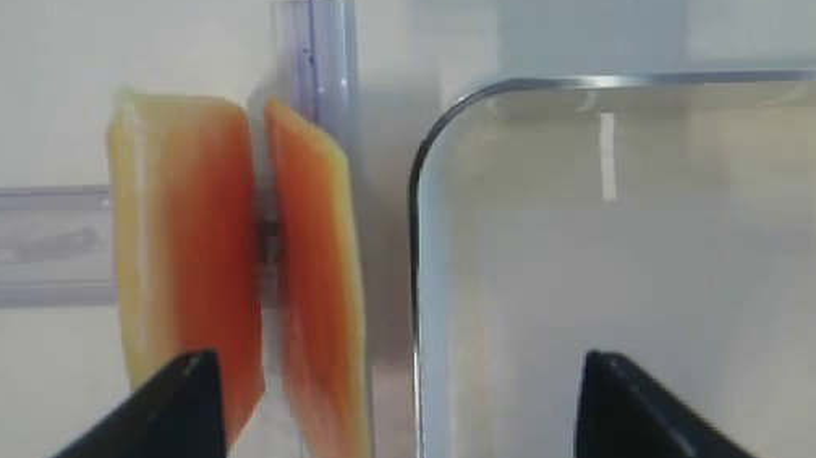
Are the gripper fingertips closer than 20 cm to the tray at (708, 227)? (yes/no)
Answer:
yes
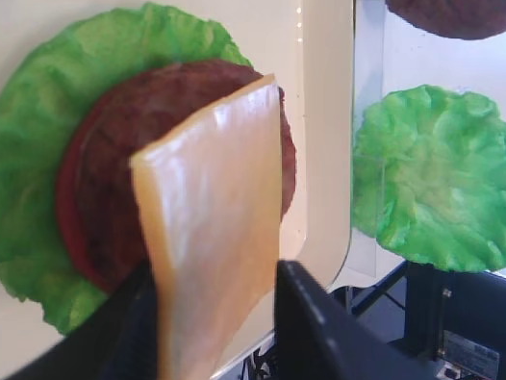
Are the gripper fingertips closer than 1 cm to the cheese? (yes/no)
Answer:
no
